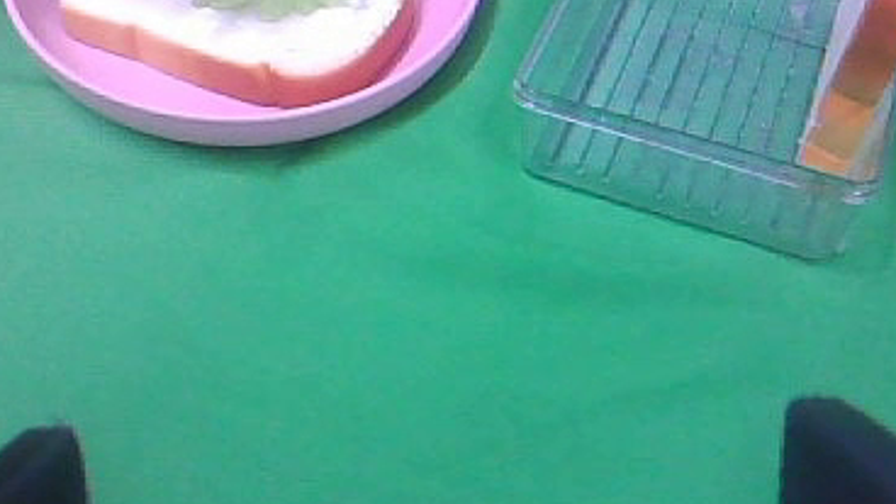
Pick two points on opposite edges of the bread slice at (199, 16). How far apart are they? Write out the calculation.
Actual size ~ 14.5 cm
Opposite edges: (61, 3), (407, 37)
Apparent size = sqrt((407 - 61)**2 + (37 - 3)**2) = 348 px
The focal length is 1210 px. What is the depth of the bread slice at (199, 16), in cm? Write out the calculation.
Distance = focal length * actual size / apparent size = 1210 * 14.5 / 348 = 50.4 cm
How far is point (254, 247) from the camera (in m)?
0.452
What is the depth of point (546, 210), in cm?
46.4
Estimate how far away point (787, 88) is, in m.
0.508
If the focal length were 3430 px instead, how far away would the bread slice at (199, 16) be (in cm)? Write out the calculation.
Distance = focal length * actual size / apparent size = 3430 * 14.5 / 348 = 142.9 cm
